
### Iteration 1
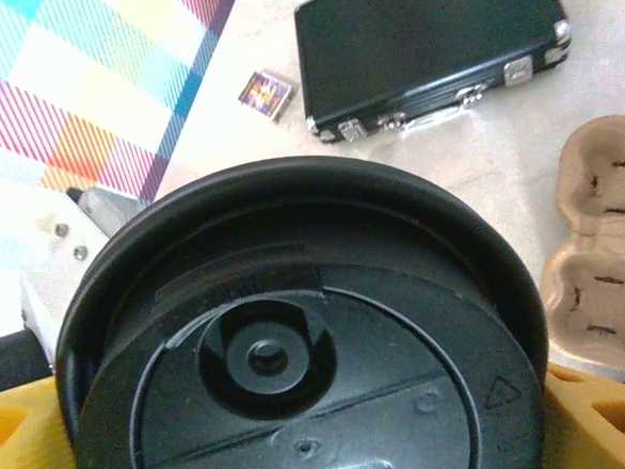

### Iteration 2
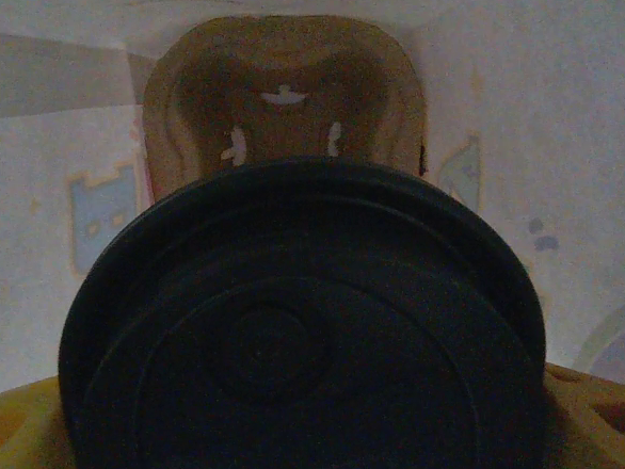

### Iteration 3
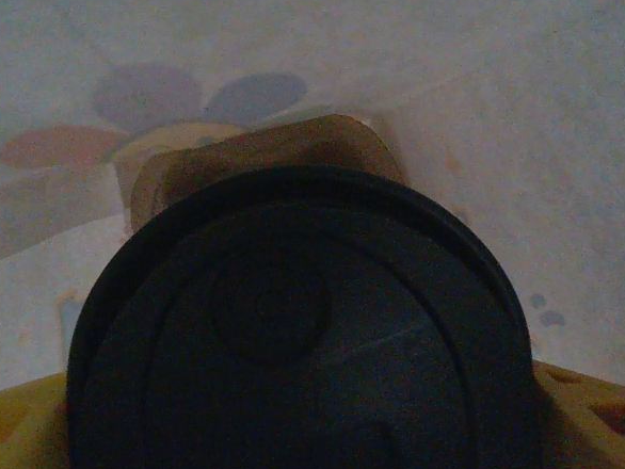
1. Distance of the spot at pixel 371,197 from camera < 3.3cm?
No.
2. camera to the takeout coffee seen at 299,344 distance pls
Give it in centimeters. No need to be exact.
7cm.
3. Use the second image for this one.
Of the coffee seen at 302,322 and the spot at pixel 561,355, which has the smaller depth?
The coffee seen at 302,322.
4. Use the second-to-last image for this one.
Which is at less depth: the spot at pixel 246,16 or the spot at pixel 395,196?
The spot at pixel 395,196.
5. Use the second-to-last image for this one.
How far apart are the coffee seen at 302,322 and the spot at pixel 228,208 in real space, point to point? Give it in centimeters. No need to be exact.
2cm.
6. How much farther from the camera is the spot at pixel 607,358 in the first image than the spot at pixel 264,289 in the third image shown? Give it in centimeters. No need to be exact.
27cm.
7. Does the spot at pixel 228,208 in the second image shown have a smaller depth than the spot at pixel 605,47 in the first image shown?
Yes.
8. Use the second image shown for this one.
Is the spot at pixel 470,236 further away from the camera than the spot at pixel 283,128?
No.
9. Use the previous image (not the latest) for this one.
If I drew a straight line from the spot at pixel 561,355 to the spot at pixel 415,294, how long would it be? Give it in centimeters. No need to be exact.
16cm.
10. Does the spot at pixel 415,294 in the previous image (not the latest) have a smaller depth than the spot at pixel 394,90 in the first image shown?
Yes.
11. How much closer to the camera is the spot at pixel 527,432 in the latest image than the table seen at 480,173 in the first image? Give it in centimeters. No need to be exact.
42cm.
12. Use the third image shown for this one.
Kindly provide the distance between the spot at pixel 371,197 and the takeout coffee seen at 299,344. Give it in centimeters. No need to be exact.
3cm.
